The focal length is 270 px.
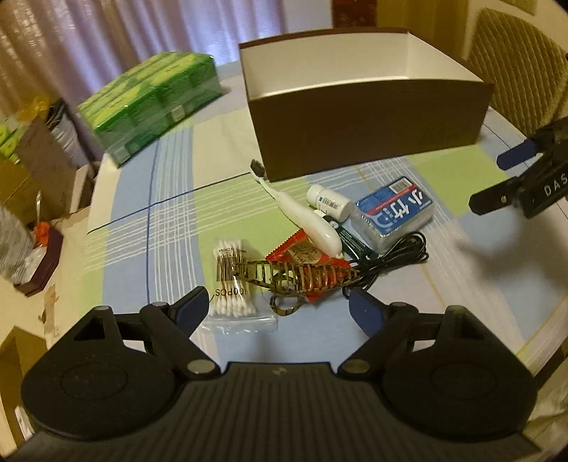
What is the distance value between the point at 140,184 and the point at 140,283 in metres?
0.177

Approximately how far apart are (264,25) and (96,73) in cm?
97.5

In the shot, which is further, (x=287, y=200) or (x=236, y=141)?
(x=236, y=141)

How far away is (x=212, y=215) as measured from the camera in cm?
31.9

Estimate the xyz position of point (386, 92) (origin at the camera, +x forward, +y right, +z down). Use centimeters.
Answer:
(24.4, 11.6, -14.5)

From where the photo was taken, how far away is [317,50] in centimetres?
40.4

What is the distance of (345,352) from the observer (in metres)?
0.206

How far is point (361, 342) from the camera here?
209 millimetres

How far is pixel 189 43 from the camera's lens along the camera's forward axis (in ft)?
3.795

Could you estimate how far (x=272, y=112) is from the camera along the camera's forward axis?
9.95 inches

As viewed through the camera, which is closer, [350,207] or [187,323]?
[187,323]

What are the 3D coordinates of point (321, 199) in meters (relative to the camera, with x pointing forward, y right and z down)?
(0.278, 0.045, -0.028)

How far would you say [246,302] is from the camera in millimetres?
227

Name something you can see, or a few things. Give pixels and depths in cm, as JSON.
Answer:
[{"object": "hair clip", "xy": [302, 277], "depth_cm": 21.9}, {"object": "toothbrush", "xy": [302, 213], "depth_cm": 27.4}, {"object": "checked tablecloth", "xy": [170, 213], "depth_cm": 33.2}, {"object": "empty brown box", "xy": [369, 124], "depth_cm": 28.0}]

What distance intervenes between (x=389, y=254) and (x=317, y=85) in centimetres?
38.0

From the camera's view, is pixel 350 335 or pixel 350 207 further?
pixel 350 207

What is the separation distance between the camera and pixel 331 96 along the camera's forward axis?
244 millimetres

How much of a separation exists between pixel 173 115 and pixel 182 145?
8.0cm
